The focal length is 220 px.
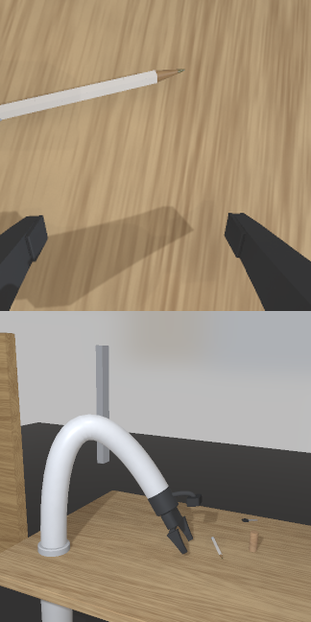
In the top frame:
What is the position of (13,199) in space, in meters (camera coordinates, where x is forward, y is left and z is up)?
(0.121, 0.084, -0.026)

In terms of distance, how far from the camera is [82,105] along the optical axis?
0.142m

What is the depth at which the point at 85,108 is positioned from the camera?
142 mm

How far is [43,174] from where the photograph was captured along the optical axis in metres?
0.127

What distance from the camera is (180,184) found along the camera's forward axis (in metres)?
0.142

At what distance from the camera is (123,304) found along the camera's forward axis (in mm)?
119

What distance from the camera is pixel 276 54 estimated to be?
0.179 metres

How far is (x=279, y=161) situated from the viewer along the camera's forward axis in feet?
0.521

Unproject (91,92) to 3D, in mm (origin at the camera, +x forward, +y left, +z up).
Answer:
(137, 41, 38)

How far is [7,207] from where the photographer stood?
0.120 m

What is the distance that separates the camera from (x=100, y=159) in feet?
0.446

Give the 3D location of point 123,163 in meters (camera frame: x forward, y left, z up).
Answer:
(0.138, 0.021, -0.006)
